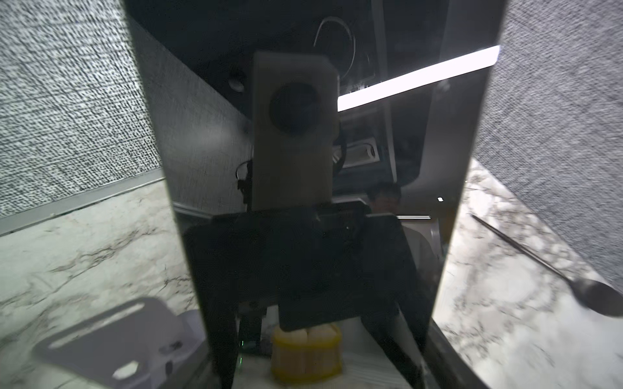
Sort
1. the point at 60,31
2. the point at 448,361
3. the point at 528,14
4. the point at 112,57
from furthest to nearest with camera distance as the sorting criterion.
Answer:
the point at 528,14
the point at 112,57
the point at 60,31
the point at 448,361

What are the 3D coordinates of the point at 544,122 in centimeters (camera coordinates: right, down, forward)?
(38.8, -12.6, 37.7)

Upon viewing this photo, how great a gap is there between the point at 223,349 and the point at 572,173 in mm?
559

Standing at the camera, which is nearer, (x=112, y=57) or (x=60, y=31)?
(x=60, y=31)

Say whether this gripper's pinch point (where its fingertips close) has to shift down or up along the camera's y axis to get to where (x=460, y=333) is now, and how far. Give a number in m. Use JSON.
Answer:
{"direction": "down", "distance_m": 0.101}

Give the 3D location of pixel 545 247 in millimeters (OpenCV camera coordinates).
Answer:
(357, 71, 345)

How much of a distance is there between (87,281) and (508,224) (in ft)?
1.883

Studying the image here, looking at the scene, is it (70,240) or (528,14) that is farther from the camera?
(528,14)

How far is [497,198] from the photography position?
382mm

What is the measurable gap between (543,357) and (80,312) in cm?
52.2

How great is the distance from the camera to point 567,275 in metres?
0.327

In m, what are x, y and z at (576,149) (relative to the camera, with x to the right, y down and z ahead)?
(0.420, -0.077, 0.358)

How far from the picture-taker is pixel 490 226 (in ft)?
1.136

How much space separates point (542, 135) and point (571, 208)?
0.438 feet

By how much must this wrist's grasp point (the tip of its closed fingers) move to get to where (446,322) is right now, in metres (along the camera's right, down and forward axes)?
(0.155, 0.091, 0.174)

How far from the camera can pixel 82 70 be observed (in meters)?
0.226

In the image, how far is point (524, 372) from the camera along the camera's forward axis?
0.831 ft

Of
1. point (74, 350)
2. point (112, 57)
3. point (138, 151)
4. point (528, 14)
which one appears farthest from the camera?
point (528, 14)

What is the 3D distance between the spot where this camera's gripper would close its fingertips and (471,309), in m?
0.282

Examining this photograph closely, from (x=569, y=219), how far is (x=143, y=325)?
0.622 meters

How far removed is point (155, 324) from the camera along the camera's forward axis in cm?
14.0

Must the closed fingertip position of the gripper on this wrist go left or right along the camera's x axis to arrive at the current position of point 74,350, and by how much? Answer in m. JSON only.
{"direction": "left", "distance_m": 0.138}

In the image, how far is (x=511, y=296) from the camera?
298 mm

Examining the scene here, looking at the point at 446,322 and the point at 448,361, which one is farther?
the point at 446,322

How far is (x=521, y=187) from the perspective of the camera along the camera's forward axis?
43.9 centimetres

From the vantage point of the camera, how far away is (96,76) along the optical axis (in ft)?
0.768

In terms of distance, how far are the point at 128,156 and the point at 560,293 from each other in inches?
25.07
